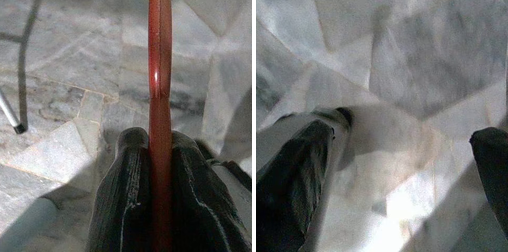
Query: depth of point (214, 52)
Give it in inches.
Result: Around 24 inches.
Query: depth of point (112, 136)
Give it in inches.
Result: Around 26 inches.
Query: depth of point (226, 104)
Give it in inches.
Result: Around 24 inches.
